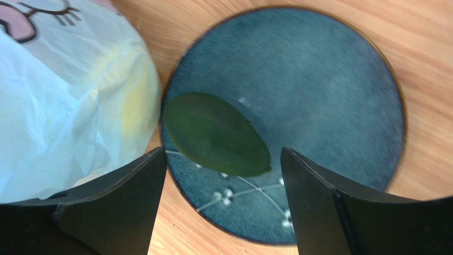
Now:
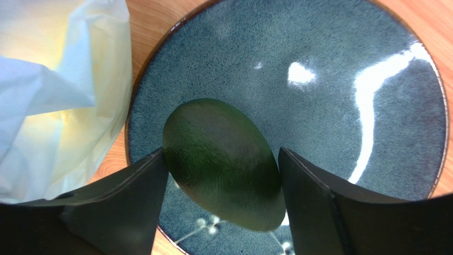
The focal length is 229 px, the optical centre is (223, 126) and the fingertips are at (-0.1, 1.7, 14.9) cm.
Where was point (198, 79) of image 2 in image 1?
[206, 86]
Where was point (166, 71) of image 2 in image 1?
[183, 82]
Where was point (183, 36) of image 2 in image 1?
[191, 57]
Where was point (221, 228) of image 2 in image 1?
[233, 200]
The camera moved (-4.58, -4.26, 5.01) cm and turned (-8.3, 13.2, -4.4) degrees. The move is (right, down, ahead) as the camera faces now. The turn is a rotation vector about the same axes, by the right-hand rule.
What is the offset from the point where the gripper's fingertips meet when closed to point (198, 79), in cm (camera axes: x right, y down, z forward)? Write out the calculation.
Same point in image 1: (206, 86)
Lens distortion: small
With the camera's turn undone = (206, 86) rotated by (8.3, -13.2, 4.4) degrees = (154, 44)
Shift in x = 154 − 198 = -44 px
Pixels from centre = 154 − 223 = -69 px
Depth = (focal length × move right − pixels from centre × move ahead) / shift = (229 × (-4.58) − (-69) × 5.01) / (-44) = (-1048.82 − (-345.69)) / (-44) = -703.13 / (-44) = 16.0 cm
Right of the camera = (x − centre x) × depth / focal length = (198 − 223) × 16.0 / 229 = -1.7 cm
Down from the camera = (y − centre y) × depth / focal length = (79 − 126) × 16.0 / 229 = -3.3 cm
Offset = (right, down, depth) − fingertips = (-1.7, -3.3, 16.0) − (-0.1, 1.7, 14.9) = (-1.6, -5.0, 1.1) cm
Between the fingers? no
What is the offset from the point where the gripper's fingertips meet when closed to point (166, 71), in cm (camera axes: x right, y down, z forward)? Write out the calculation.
Same point in image 1: (183, 82)
Lens distortion: small
With the camera's turn undone = (183, 82) rotated by (8.3, -13.2, 4.4) degrees = (128, 36)
Shift in x = 128 − 166 = -38 px
Pixels from centre = 128 − 223 = -95 px
Depth = (focal length × move right − pixels from centre × move ahead) / shift = (229 × (-4.58) − (-95) × 5.01) / (-38) = (-1048.82 − (-475.95)) / (-38) = -572.87 / (-38) = 15.1 cm
Right of the camera = (x − centre x) × depth / focal length = (166 − 223) × 15.1 / 229 = -3.8 cm
Down from the camera = (y − centre y) × depth / focal length = (71 − 126) × 15.1 / 229 = -3.6 cm
Offset = (right, down, depth) − fingertips = (-3.8, -3.6, 15.1) − (-0.1, 1.7, 14.9) = (-3.7, -5.3, 0.2) cm
Between the fingers? no
